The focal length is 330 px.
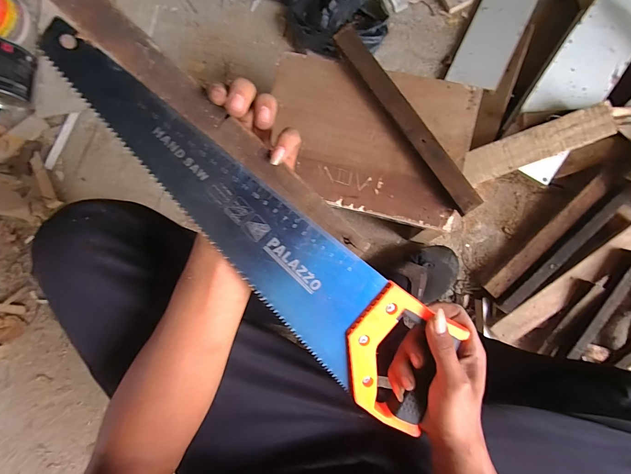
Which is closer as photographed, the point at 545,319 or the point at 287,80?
the point at 287,80

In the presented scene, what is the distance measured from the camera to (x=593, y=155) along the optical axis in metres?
0.61

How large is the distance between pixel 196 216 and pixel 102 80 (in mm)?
108

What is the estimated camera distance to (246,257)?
27.3 cm

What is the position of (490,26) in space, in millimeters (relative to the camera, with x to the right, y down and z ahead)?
(370, -443, 691)

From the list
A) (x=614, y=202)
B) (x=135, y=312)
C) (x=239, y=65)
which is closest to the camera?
(x=135, y=312)

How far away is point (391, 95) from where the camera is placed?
484mm

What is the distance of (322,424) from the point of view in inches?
15.21

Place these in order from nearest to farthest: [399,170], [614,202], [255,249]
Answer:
[255,249] → [399,170] → [614,202]

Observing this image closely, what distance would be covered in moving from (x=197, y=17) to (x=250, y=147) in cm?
75.4

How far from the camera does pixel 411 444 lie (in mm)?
355

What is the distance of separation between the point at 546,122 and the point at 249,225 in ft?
2.02

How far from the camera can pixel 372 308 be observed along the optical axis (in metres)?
0.29

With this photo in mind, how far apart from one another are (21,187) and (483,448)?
1.04m

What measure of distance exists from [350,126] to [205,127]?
310 millimetres

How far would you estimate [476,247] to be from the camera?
676 mm

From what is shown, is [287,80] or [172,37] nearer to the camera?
[287,80]

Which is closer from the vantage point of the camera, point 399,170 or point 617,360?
point 399,170

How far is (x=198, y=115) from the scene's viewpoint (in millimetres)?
242

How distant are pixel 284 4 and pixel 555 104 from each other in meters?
0.62

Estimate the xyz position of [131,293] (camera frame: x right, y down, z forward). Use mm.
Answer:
(-182, 56, 332)

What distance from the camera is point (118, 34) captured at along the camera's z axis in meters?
0.23

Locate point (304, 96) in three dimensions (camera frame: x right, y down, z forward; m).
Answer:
(-0.016, -0.220, 0.521)
